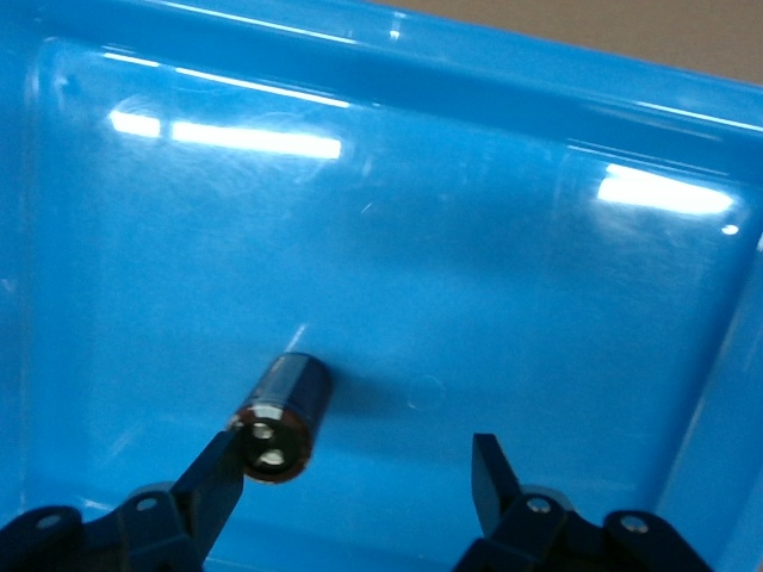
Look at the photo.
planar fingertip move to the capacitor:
2.4 centimeters left and 2.3 centimeters up
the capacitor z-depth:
14.9 centimeters
